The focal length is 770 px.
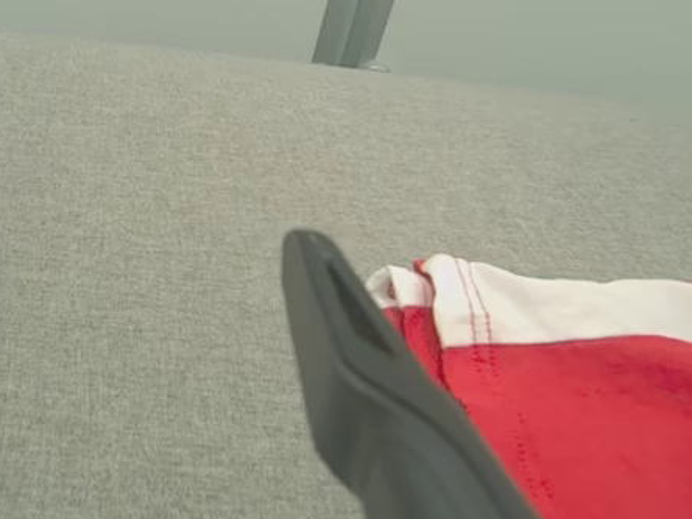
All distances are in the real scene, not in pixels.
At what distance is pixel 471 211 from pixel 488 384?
4.59 inches

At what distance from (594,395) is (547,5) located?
0.678 m

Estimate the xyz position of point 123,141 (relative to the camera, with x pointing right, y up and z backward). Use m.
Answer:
(-0.095, 0.053, -0.327)

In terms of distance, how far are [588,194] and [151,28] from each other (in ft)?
1.644

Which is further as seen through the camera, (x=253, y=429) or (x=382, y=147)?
(x=382, y=147)

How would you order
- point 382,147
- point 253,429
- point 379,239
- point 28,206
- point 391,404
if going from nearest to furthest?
point 391,404 → point 253,429 → point 28,206 → point 379,239 → point 382,147

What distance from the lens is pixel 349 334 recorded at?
0.297ft

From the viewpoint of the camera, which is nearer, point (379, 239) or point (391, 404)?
point (391, 404)

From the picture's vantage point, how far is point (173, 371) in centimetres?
23.3

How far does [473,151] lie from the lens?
0.405 meters

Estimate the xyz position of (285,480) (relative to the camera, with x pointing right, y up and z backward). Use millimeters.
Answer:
(-17, -61, -219)

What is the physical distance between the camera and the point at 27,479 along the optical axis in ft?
0.628

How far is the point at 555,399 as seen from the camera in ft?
0.847

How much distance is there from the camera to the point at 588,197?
393mm

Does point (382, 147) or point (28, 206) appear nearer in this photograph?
point (28, 206)

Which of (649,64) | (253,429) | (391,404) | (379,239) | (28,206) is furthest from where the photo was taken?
(649,64)

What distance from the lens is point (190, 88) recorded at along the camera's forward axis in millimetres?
397

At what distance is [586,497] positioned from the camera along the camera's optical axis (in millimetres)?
236

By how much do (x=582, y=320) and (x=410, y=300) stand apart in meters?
0.055

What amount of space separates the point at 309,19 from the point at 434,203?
1.629ft

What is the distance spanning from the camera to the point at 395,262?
0.308 meters

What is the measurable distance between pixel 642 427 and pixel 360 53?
63.9 cm

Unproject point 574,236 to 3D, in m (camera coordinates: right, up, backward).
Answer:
(0.091, 0.011, -0.360)
